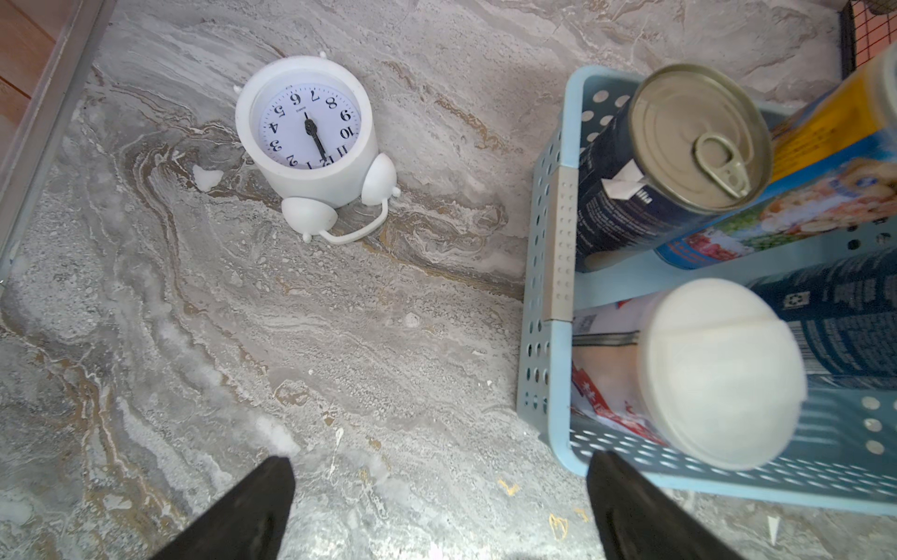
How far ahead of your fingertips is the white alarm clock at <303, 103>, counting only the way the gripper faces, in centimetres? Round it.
About 19 centimetres

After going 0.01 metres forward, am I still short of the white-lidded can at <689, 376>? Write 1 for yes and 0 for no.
1

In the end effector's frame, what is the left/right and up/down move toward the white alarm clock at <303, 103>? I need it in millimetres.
Left 95 millimetres, up 95 millimetres

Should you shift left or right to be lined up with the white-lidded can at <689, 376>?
Right

